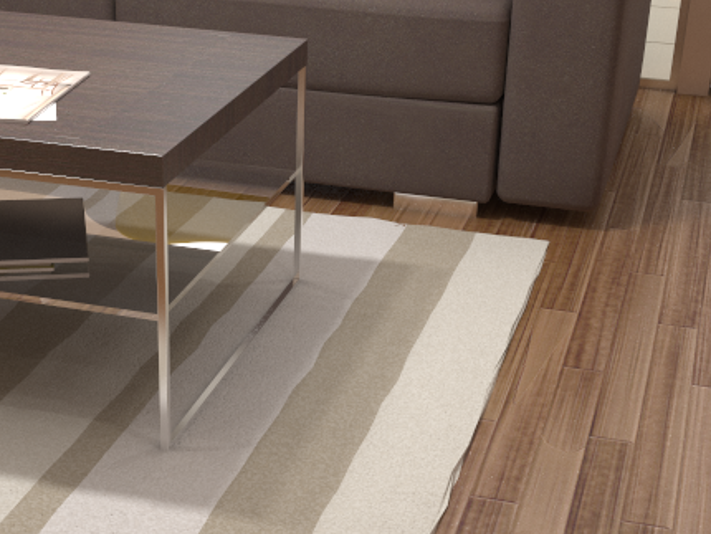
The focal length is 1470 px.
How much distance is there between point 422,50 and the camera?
12.0 ft

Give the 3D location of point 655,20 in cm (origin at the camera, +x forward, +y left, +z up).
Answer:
(500, -99, 81)

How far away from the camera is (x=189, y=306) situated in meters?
3.22

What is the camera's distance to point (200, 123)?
2579 mm

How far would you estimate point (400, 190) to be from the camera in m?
3.82

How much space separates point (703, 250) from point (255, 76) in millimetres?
1359

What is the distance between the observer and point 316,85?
3772 millimetres

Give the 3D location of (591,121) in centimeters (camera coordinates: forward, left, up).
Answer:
(364, -57, 35)

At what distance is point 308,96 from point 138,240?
1.06 m

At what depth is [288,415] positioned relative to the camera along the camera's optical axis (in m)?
2.75

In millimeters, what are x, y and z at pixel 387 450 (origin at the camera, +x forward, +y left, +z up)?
(2650, -59, -333)

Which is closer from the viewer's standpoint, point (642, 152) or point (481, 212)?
point (481, 212)

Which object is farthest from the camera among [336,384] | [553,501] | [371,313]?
[371,313]

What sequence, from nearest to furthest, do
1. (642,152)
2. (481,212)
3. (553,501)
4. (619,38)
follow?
1. (553,501)
2. (619,38)
3. (481,212)
4. (642,152)

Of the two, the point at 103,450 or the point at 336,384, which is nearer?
the point at 103,450

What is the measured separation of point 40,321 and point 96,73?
568mm

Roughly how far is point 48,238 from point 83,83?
300 mm

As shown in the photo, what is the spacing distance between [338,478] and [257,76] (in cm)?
82

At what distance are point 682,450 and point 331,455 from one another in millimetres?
650

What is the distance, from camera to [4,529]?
2.34m

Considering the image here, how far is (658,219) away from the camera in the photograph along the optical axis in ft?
12.7

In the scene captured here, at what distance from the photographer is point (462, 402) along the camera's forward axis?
2837 mm

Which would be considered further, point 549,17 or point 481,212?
point 481,212
